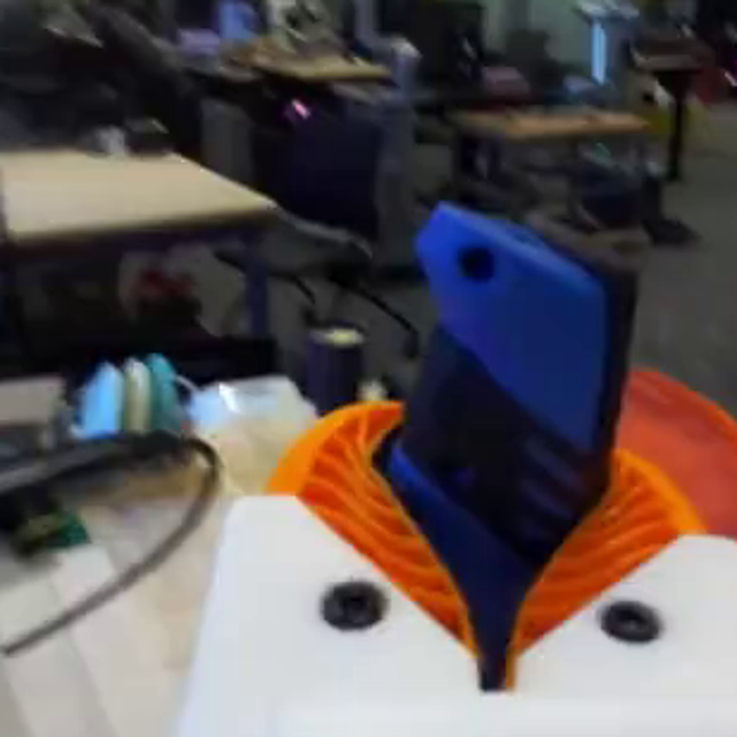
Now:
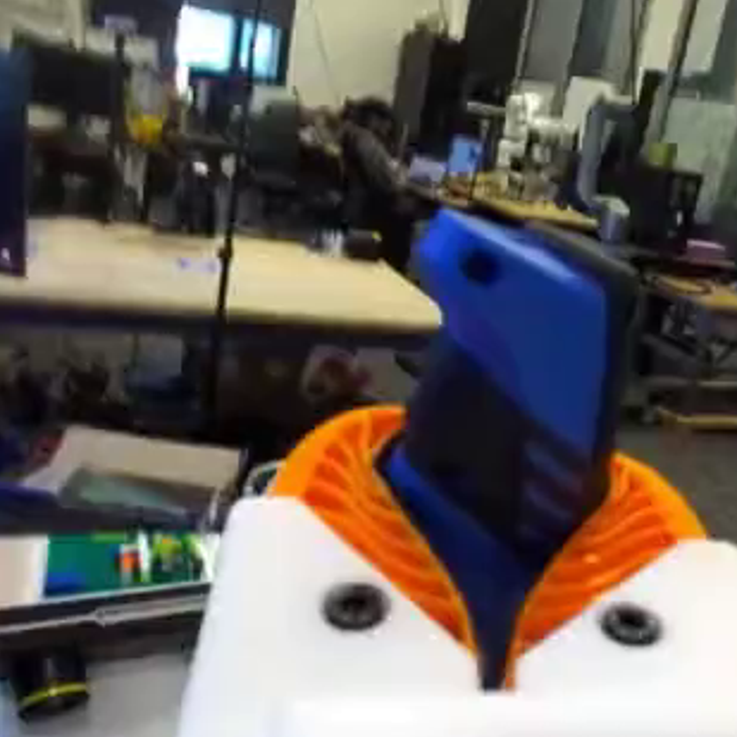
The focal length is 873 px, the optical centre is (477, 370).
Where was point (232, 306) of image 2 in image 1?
[18, 231]
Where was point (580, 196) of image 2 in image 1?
[364, 45]
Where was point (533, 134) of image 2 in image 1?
out of view
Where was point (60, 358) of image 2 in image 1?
out of view
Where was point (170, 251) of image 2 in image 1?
out of view
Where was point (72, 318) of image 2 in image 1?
out of view
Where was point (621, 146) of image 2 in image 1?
out of view
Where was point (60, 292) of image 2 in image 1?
out of view
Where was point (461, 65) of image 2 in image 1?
out of view
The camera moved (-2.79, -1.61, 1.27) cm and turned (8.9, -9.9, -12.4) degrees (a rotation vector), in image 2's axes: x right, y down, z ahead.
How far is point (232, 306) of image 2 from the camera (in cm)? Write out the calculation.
Match in image 1: (18, 231)
Lens distortion: small
Without the rotation = (18, 231) rotated by (-8.9, 9.9, 12.4) degrees = (224, 300)
Parallax in x = 224 − 232 = -8 px, too small to triangulate
Estimated depth ≈ 215.3 cm
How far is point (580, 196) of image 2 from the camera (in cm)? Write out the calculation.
Match in image 1: (364, 45)
Lens distortion: small
Without the rotation = (364, 45) rotated by (-8.9, 9.9, 12.4) degrees = (571, 192)
Parallax in x = 571 − 580 = -9 px, too small to triangulate
Estimated depth ≈ 444.3 cm
